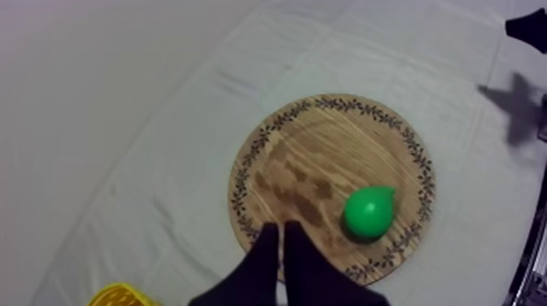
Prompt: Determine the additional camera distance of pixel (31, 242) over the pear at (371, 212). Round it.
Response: Estimated 4 inches.

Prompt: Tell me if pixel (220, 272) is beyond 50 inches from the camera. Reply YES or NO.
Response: NO

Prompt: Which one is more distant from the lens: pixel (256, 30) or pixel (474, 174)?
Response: I think pixel (256, 30).

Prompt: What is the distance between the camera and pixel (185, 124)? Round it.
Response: Looks like 25 inches.

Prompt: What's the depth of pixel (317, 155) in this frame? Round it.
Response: It's about 20 inches away.

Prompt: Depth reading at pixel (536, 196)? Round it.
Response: 15 inches or so.

